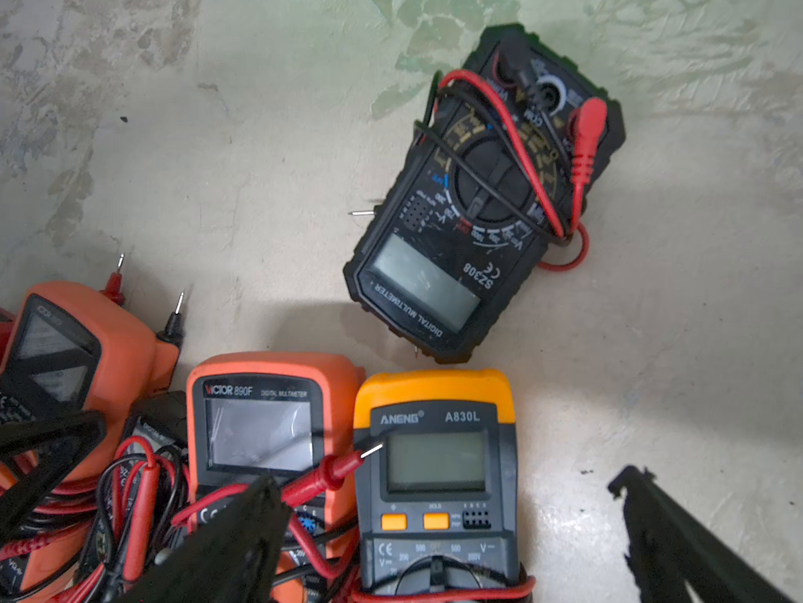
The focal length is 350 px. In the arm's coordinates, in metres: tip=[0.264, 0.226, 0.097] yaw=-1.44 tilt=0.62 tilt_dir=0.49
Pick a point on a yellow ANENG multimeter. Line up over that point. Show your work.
Yellow ANENG multimeter: at (436, 464)
Going straight down, the gripper lands at: (483, 445)
Error right in the image ≈ -0.019 m
Error up in the image ≈ -0.009 m
Image right, in the arm's axes = (cos(yaw), sin(yaw)) = (cos(-1.44), sin(-1.44)) = (0.130, -0.991)
Image up, in the arm's axes = (-sin(yaw), cos(yaw)) = (0.991, 0.130)
Move = error right · image right + error up · image up = -0.019 · (0.130, -0.991) + (-0.009) · (0.991, 0.130) = (-0.011, 0.018) m
Target = tip + move = (0.264, 0.226) + (-0.011, 0.018) = (0.253, 0.244) m
Distance to move = √((-0.011)² + 0.018²) = 0.021 m
Lined up before the move (within 0.02 m)? 0.021 ≥ 0.02, so no
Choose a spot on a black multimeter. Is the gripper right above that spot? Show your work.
Black multimeter: at (484, 203)
Going straight down, the gripper lands at: (483, 445)
Error right in the image ≈ 0.004 m
Error up in the image ≈ 0.089 m
Image right, in the arm's axes = (cos(yaw), sin(yaw)) = (cos(-1.44), sin(-1.44)) = (0.130, -0.991)
Image up, in the arm's axes = (-sin(yaw), cos(yaw)) = (0.991, 0.130)
Move = error right · image right + error up · image up = 0.004 · (0.130, -0.991) + 0.089 · (0.991, 0.130) = (0.089, 0.008) m
Target = tip + move = (0.264, 0.226) + (0.089, 0.008) = (0.353, 0.234) m
Distance to move = √(0.089² + 0.008²) = 0.089 m
Lined up (within 0.02 m)? 0.089 ≥ 0.02, so no
